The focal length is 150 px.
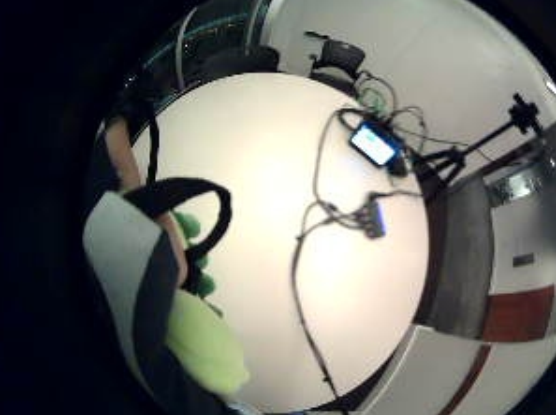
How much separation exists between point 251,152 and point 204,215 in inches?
7.36

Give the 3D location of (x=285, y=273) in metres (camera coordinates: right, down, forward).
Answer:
(0.009, 0.132, 0.291)

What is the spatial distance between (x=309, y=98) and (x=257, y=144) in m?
0.287

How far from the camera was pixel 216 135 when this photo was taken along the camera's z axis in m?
0.392

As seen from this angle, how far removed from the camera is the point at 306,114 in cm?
42.5

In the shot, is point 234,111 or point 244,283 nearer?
point 244,283

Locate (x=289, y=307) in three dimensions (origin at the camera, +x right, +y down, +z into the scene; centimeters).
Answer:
(1.0, 19.9, 26.8)

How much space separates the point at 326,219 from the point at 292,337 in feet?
0.896

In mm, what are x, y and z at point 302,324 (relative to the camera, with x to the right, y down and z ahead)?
(31, 234, 248)

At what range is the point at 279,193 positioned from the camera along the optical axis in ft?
1.127

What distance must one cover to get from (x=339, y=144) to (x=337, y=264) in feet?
1.079

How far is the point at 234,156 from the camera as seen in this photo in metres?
0.372

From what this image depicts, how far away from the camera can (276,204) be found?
13.20 inches

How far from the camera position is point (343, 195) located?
0.352m

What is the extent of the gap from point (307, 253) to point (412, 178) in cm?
45.7

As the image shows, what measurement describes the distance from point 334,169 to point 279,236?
22.0 centimetres

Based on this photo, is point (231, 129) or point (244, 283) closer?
point (244, 283)

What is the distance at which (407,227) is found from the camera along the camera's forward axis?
0.325 m

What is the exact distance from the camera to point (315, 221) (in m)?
0.331

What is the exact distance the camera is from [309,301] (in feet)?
0.911
